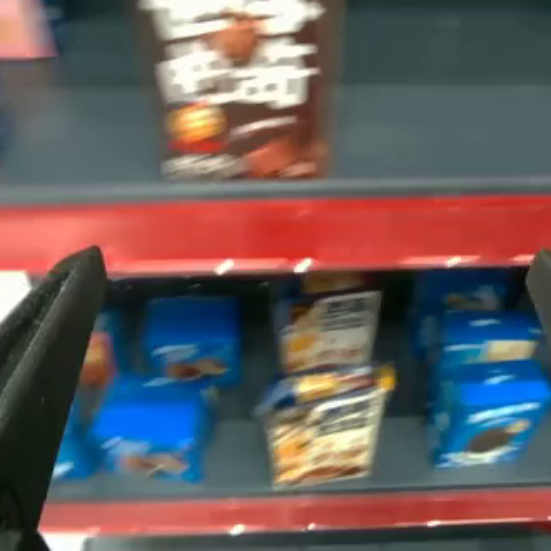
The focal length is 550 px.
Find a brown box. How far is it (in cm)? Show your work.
Pixel: (239, 82)
Edge pixels: (157, 85), (326, 85)
Span in the image = 326 - 157 = 169 px
Physical span ~ 9.3 cm
Distance from the camera = focal length * physical span / span in the image = 550 * 9.3 / 169 = 30.3 cm
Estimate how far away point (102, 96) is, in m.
0.390
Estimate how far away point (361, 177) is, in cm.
32.1
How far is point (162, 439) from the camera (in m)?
0.603
